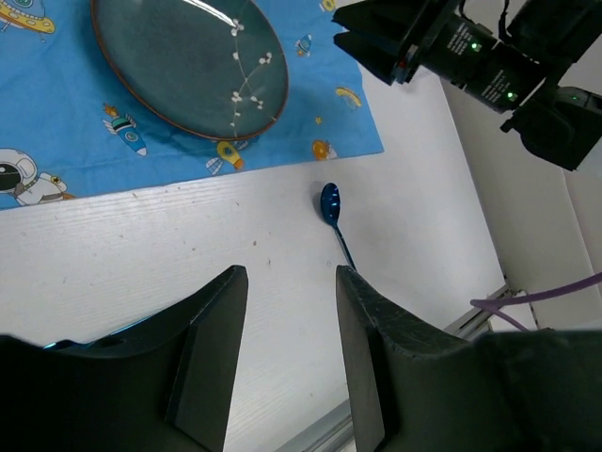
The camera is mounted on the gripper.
The distance from the camera to the plate near x=188, y=61 comes out to 15.5 inches.
From the look of it, the spoon near x=331, y=212 is 18.5 inches from the camera.
The estimated distance from the spoon near x=331, y=212 to the plate near x=188, y=61 is 9.3 inches.
Pixel x=463, y=264 appears at a camera distance of 26.7 inches.
From the viewpoint of this photo, pixel x=275, y=346 is 15.4 inches away.
Pixel x=80, y=299 and pixel x=463, y=264 are 24.1 inches apart.
A straight line from pixel x=3, y=277 to pixel x=458, y=269 would be 25.1 inches long.
